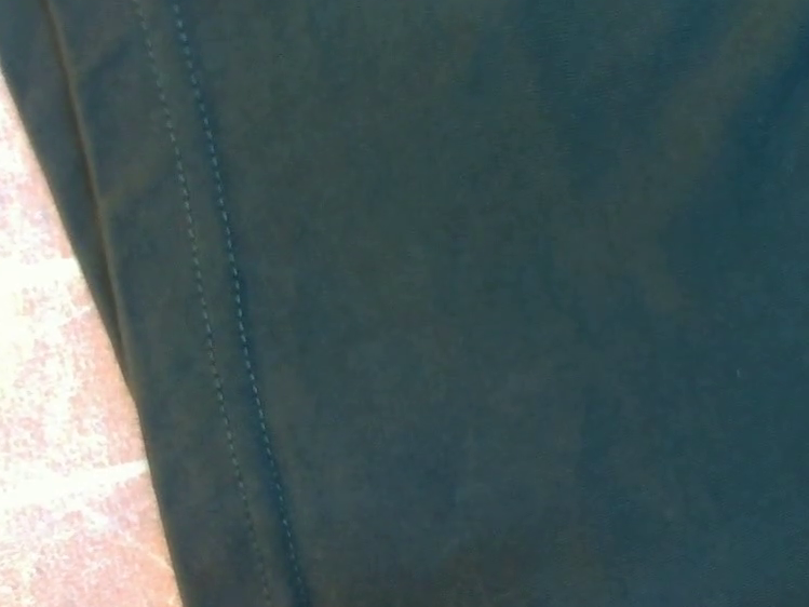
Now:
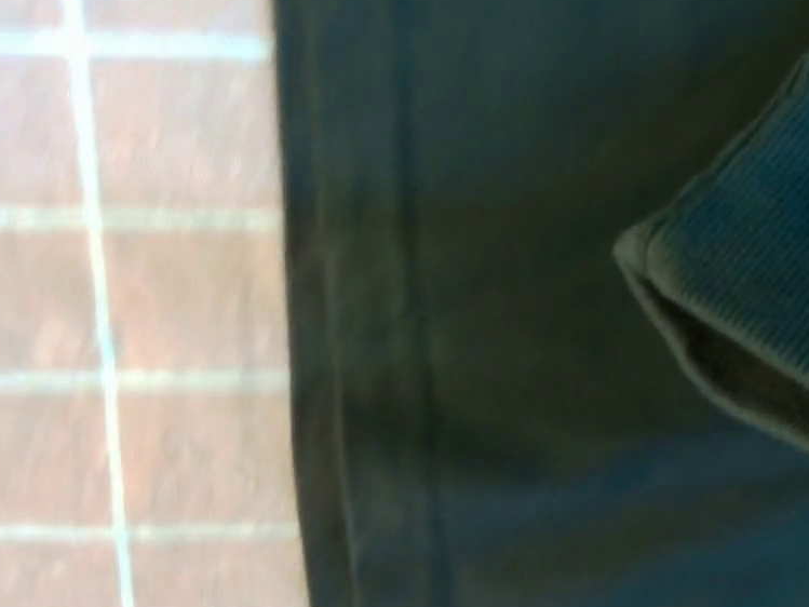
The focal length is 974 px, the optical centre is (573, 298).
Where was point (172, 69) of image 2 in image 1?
out of view
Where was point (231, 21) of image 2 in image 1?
out of view
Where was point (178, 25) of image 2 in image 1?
out of view
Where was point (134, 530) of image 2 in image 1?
out of view
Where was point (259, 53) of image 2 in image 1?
out of view
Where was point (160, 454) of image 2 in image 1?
out of view
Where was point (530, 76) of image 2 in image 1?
out of view
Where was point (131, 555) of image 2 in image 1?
out of view
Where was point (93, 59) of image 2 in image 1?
out of view
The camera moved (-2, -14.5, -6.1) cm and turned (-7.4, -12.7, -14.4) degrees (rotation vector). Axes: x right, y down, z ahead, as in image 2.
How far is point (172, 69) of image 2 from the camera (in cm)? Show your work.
Match in image 1: out of view, so can't triangulate
Depth ≈ 21.4 cm
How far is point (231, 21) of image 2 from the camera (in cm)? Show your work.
Match in image 1: out of view, so can't triangulate
Depth ≈ 21.3 cm
